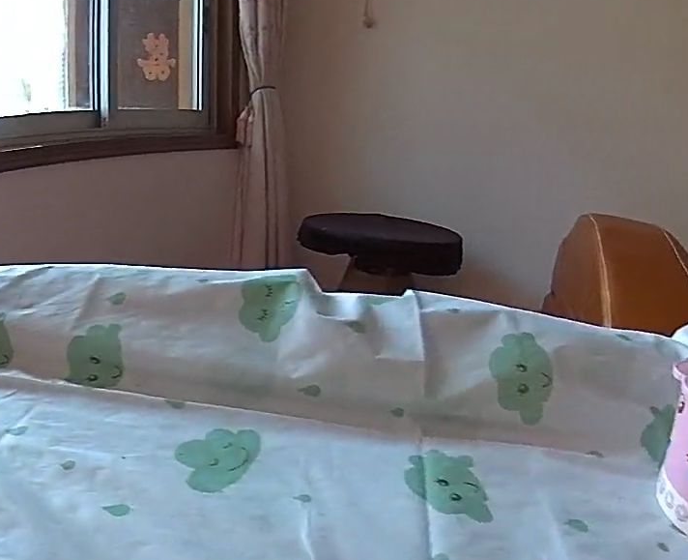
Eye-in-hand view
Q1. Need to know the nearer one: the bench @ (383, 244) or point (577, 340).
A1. Point (577, 340) is in front.

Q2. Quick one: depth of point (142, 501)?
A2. The camera is 0.25m from point (142, 501).

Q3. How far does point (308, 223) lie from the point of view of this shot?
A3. Around 2.15m.

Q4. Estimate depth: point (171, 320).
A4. Roughly 0.39m.

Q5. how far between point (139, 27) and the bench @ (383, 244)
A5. Roughly 1.16m.

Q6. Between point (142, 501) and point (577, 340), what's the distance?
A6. Roughly 0.30m.

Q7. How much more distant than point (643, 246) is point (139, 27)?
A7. Something like 0.68m.

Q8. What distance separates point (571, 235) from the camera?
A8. The depth is 1.68m.

